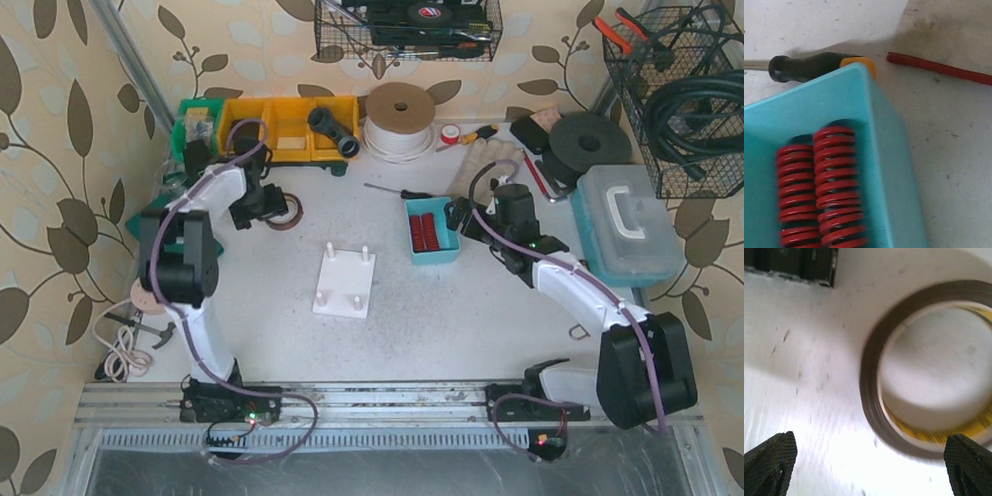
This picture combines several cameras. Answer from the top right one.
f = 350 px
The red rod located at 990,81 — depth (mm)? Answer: The red rod located at 990,81 sits about 215 mm away.
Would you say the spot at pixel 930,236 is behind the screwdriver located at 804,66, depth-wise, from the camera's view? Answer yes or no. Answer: No.
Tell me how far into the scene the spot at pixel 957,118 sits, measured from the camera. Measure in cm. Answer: Its depth is about 22.9 cm.
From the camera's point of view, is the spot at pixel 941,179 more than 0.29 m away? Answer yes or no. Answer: No.
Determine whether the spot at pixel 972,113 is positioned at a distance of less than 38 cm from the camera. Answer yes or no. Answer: Yes.
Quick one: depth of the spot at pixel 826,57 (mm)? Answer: It's roughly 255 mm from the lens.
